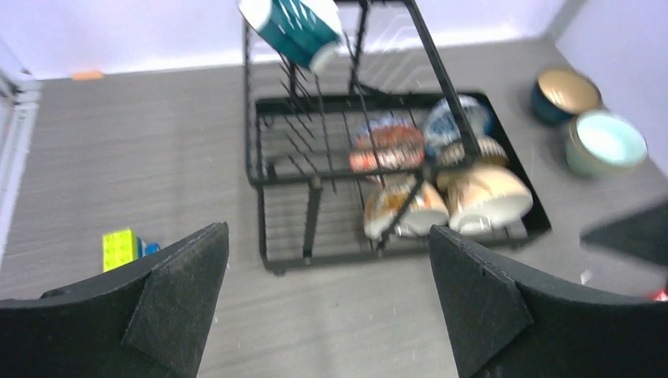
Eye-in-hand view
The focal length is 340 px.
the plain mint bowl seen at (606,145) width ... 128 millimetres
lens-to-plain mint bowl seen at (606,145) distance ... 567 millimetres
